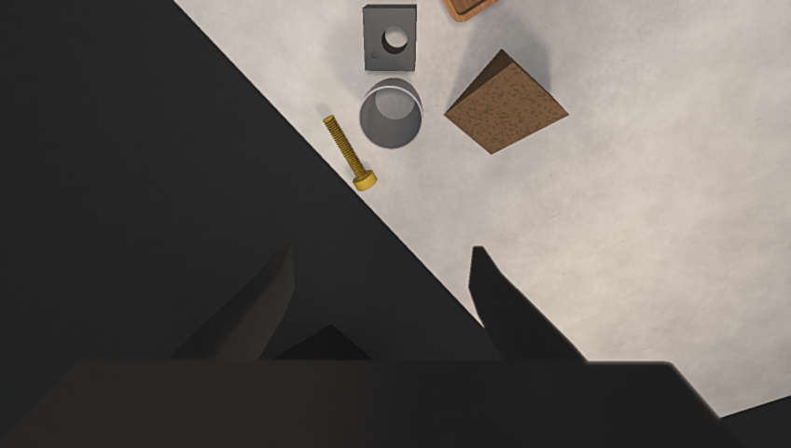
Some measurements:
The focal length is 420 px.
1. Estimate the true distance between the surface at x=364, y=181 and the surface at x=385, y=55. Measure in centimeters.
15.8
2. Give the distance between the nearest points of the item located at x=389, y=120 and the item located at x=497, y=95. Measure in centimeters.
3.6
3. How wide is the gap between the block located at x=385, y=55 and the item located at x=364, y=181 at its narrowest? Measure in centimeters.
7.4
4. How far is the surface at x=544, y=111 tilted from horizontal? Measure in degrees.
38
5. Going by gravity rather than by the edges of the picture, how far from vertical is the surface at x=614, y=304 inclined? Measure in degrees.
90
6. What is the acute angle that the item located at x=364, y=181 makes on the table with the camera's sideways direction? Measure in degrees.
63
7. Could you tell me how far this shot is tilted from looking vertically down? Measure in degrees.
32
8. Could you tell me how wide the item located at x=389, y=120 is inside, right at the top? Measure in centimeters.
6.6
